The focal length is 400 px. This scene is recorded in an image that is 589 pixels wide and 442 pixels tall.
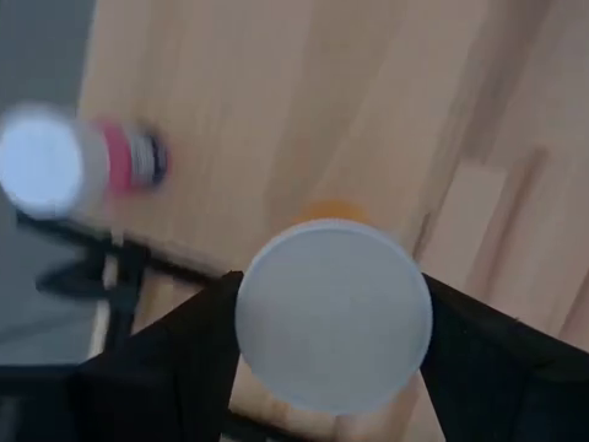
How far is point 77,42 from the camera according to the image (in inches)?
45.54

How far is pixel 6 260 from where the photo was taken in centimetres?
131.5

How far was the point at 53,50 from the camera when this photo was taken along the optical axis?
1.169 meters

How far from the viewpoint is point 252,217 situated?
22.0cm

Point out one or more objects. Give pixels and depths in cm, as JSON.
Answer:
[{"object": "pinkish bottle", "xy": [82, 160], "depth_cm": 15.0}, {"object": "white cap", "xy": [334, 313], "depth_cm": 8.7}]

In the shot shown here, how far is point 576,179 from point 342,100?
24.8 cm

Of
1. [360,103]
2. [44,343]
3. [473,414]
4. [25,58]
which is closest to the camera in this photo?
[473,414]

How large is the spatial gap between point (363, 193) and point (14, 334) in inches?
62.80

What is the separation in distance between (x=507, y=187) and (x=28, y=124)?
34.0cm

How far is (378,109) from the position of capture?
0.662ft

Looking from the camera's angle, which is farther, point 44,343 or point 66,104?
point 44,343

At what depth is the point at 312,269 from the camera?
86 mm

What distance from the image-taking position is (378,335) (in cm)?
8.7

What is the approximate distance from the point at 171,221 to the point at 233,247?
3.9 cm

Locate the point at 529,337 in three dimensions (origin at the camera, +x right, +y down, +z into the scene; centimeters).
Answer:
(4.1, 2.0, 6.9)

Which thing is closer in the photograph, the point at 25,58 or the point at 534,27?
the point at 534,27

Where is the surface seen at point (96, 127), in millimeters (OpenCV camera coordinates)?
(-86, -41, 171)

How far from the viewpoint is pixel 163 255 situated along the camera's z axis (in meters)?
0.230
